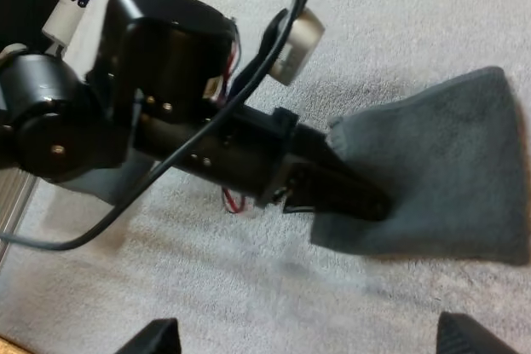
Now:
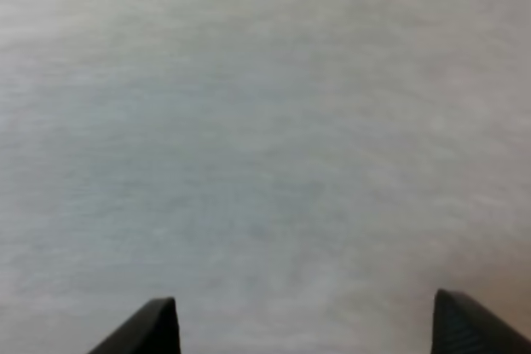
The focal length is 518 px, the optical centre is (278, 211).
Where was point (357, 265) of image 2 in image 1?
out of view
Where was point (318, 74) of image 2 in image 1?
out of view
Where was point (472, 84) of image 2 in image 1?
out of view
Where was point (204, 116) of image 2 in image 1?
out of view
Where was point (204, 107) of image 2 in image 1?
out of view
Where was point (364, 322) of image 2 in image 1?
out of view
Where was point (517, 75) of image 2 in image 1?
out of view
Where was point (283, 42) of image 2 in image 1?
out of view
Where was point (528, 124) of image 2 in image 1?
out of view
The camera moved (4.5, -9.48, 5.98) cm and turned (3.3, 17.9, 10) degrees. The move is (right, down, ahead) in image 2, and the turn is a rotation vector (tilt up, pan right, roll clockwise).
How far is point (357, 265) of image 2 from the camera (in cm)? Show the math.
Match in image 1: out of view, so can't triangulate
Depth ≈ 33.5 cm
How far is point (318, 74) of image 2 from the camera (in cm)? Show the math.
Match in image 1: out of view, so can't triangulate
Depth ≈ 38.9 cm
